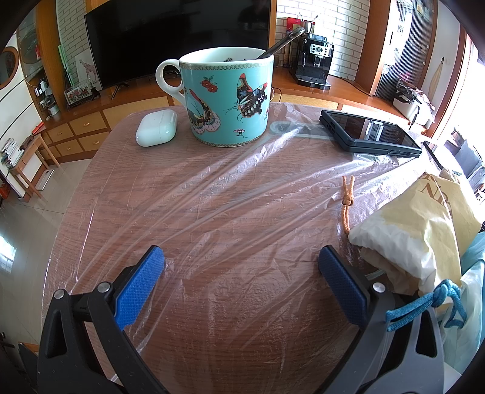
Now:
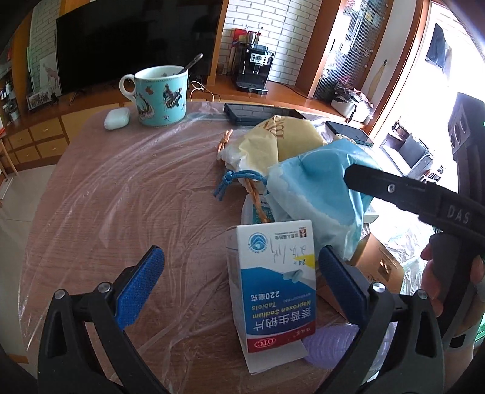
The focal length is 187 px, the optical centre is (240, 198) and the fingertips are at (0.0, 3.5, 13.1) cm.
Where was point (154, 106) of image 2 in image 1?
[219, 113]
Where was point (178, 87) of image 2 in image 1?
[262, 81]
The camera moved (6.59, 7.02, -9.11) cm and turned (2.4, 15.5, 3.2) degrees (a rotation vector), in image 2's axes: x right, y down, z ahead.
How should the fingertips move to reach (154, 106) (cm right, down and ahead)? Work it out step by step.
Match in image 1: (219, 113)
Lens distortion: too large to triangulate
Estimated depth ≈ 22.3 cm
Right of the camera ≈ -12.3 cm
Down from the camera ≈ -13.0 cm
From the fingertips = (right, down, depth) - fingertips = (-12.3, -13.0, 22.3) - (0.0, 3.5, 13.1) = (-12.3, -16.5, 9.2) cm
Between the fingers? no
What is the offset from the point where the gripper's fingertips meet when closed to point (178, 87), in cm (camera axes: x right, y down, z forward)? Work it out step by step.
Match in image 1: (262, 81)
Lens distortion: too large to triangulate
Estimated depth ≈ 22.1 cm
Right of the camera ≈ -8.8 cm
Down from the camera ≈ -15.8 cm
From the fingertips = (right, down, depth) - fingertips = (-8.8, -15.8, 22.1) - (0.0, 3.5, 13.1) = (-8.8, -19.3, 9.0) cm
Between the fingers? no
